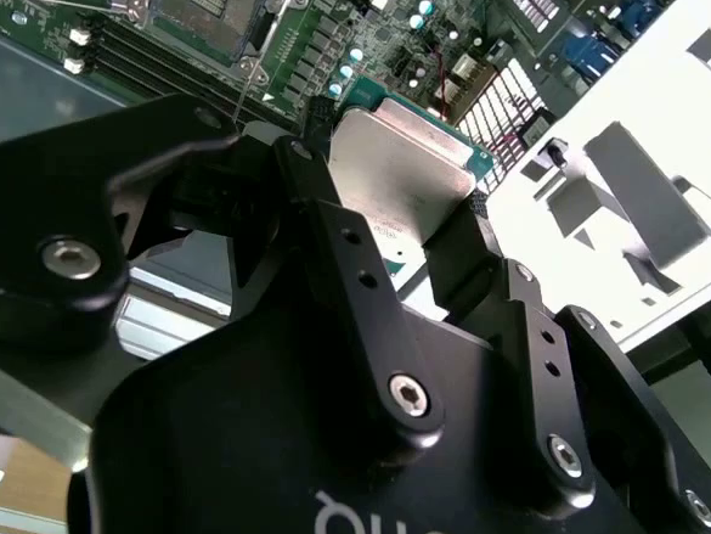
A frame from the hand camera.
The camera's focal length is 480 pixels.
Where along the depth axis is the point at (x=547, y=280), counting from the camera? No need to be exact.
approximately 467 millimeters
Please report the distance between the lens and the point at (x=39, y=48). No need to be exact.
approximately 315 millimeters
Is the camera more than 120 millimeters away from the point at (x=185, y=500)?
no
